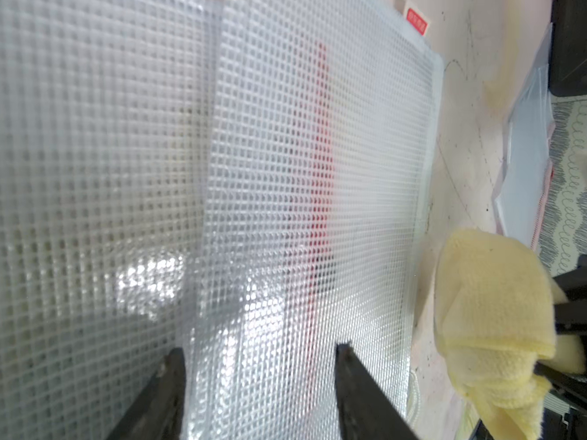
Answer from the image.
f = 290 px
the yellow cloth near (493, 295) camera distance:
14.7 cm.
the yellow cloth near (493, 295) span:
9.7 cm.
